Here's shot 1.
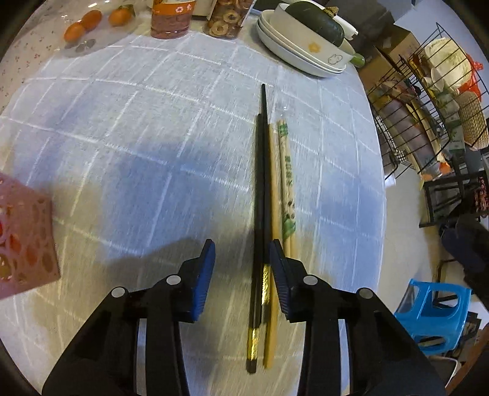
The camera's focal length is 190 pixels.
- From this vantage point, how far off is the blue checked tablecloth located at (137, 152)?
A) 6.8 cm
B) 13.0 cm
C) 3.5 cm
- B
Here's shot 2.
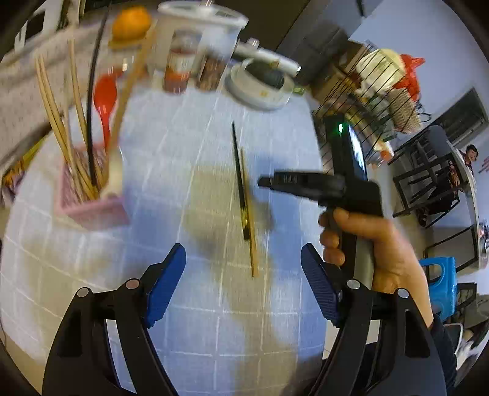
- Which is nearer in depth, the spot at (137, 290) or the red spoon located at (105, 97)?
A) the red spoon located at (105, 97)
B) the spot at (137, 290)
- B
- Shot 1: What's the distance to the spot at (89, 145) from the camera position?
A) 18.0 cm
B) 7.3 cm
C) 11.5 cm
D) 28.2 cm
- C
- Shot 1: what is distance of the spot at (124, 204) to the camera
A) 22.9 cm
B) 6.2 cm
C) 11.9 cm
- C
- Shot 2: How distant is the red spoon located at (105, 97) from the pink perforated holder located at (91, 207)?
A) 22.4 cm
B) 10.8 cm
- B
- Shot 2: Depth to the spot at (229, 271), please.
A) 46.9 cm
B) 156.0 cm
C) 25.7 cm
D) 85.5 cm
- C
